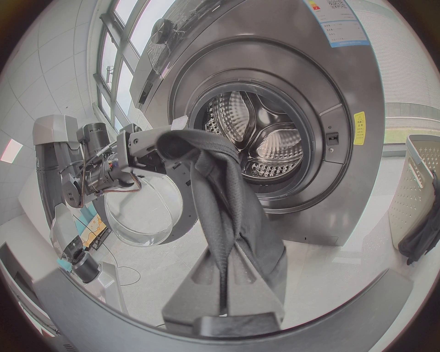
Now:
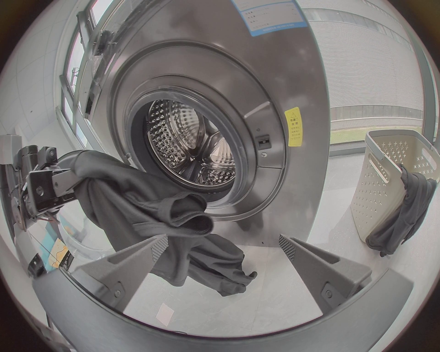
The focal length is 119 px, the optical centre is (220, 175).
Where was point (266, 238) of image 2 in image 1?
[309, 235]
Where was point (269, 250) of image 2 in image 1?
[309, 247]
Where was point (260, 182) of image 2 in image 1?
[322, 175]
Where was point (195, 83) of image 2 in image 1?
[276, 79]
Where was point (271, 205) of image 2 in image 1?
[327, 199]
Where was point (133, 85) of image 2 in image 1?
[203, 75]
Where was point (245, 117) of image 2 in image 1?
[321, 114]
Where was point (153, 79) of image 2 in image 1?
[229, 71]
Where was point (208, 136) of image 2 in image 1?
[257, 130]
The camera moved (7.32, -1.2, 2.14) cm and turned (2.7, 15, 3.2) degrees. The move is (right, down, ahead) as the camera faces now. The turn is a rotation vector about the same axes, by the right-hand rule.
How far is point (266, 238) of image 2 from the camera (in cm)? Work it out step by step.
Same point in image 1: (309, 235)
Lens distortion: too large to triangulate
Depth by eye ~ 37.6 cm
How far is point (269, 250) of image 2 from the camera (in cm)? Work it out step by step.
Same point in image 1: (309, 247)
Lens distortion: too large to triangulate
Depth by eye ~ 43.1 cm
